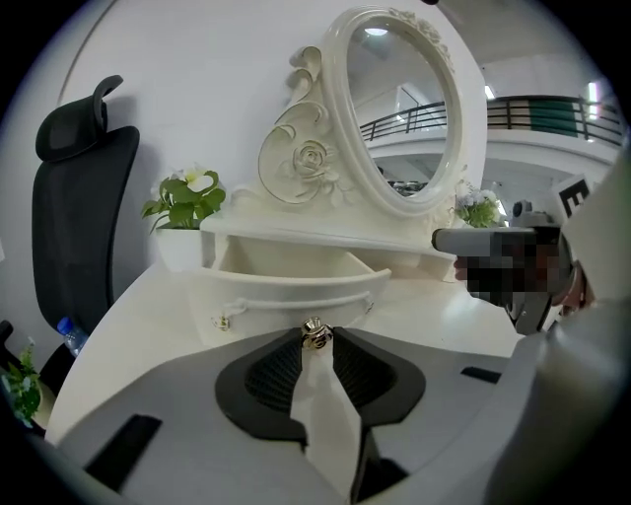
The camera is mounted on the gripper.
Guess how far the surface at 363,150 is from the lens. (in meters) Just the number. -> 0.244
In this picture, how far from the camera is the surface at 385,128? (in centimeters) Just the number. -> 323.5
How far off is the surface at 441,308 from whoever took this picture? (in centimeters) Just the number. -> 24.4
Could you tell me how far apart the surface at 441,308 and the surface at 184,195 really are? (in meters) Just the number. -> 0.455
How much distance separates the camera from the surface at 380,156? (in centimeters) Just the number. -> 332.5
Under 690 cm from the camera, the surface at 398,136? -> Yep
